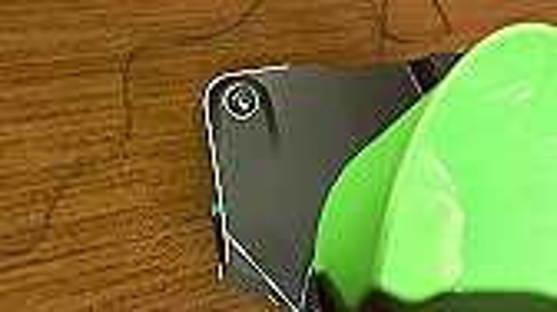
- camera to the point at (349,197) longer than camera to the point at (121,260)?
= No.
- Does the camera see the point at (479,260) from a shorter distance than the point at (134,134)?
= Yes.
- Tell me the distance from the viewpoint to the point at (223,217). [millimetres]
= 425
